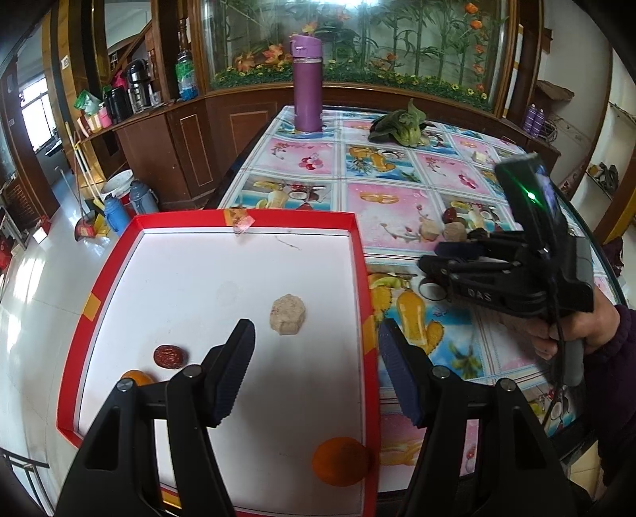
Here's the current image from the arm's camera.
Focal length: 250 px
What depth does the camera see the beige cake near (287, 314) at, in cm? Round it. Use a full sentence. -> Measured from the camera, the beige cake near (287, 314) is 17 cm away.
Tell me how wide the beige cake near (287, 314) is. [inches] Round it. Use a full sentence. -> Measured across, the beige cake near (287, 314) comes to 1 in.
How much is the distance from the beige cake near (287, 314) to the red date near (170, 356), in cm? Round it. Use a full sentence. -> Measured in 3D, the distance from the beige cake near (287, 314) to the red date near (170, 356) is 10 cm.
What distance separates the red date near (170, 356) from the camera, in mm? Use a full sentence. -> The depth of the red date near (170, 356) is 148 mm.
